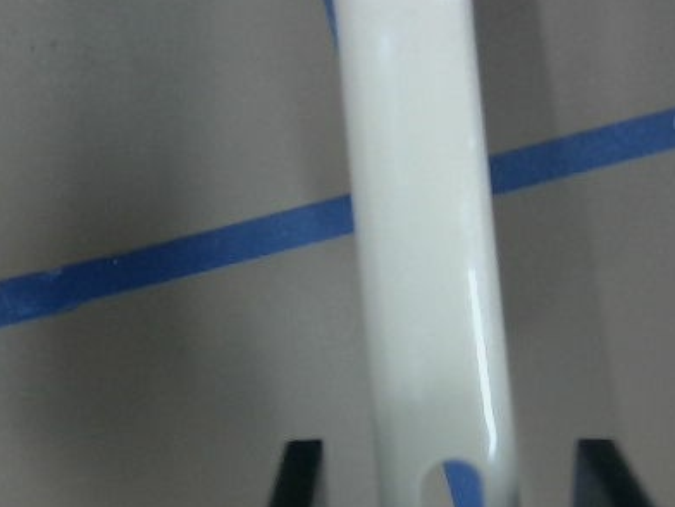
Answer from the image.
### Tell me how far into the scene the spot at pixel (257, 57) sits, measured from the camera. Give it in cm.
19.3cm

### What's the depth of the spot at pixel (76, 235) in this frame (cm)?
20.5cm

### how far is it the spot at pixel (405, 138) to the spot at pixel (495, 385)
Give it in cm.
4.4cm

### What's the camera's distance to the spot at pixel (495, 385) (cm)?
13.4cm

### What depth does the camera see the spot at pixel (405, 138) at (cm)?
12.9cm

### Need the farther of the spot at pixel (560, 271) and the spot at pixel (343, 9) from the camera.
the spot at pixel (560, 271)

### I'd like the distance from the camera to the spot at pixel (45, 164). Give it in cm.
20.1cm

### dist the spot at pixel (343, 9) to the spot at pixel (45, 164) (cm)?
9.8cm

